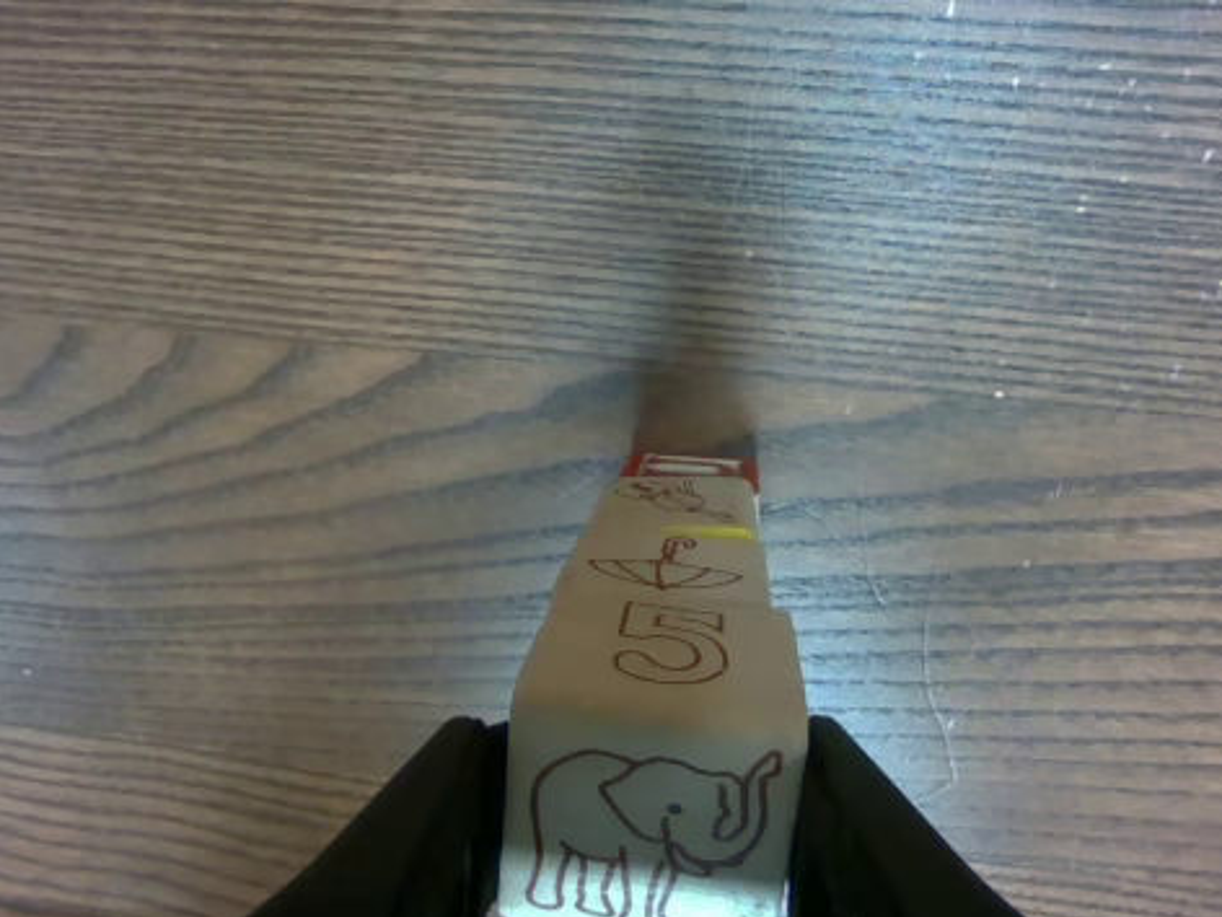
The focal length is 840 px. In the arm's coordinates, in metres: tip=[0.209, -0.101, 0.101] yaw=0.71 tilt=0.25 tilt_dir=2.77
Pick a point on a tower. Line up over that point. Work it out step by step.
Tower: at (666, 622)
Spot straight below the gripper: (614, 765)
Error right in the picture ≈ 0.004 m
Error up in the picture ≈ 0.011 m
Picture right, in the arm's axes = (cos(yaw), sin(yaw)) = (cos(0.71), sin(0.71)) = (0.758, 0.652)
Picture up, in the arm's axes = (-sin(yaw), cos(yaw)) = (-0.652, 0.758)
Move = error right · picture right + error up · picture up = 0.004 · (0.758, 0.652) + 0.011 · (-0.652, 0.758) = (-0.004, 0.011) m
New position = tip + move = (0.209, -0.101) + (-0.004, 0.011) = (0.205, -0.090) m
Length of the move = √((-0.004)² + 0.011²) = 0.012 m
Lined up before the move (within 0.02 m)? 0.012 < 0.02, so yes
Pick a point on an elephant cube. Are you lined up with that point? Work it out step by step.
Elephant cube: at (645, 817)
Spot straight below the gripper: (614, 765)
Error right in the picture ≈ 0.004 m
Error up in the picture ≈ 0.002 m
Picture right, in the arm's axes = (cos(yaw), sin(yaw)) = (cos(0.71), sin(0.71)) = (0.758, 0.652)
Picture up, in the arm's axes = (-sin(yaw), cos(yaw)) = (-0.652, 0.758)
Move = error right · picture right + error up · picture up = 0.004 · (0.758, 0.652) + 0.002 · (-0.652, 0.758) = (0.002, 0.004) m
New position = tip + move = (0.209, -0.101) + (0.002, 0.004) = (0.211, -0.097) m
Length of the move = √(0.002² + 0.004²) = 0.004 m
Lined up (within 0.02 m)? 0.004 < 0.02, so yes
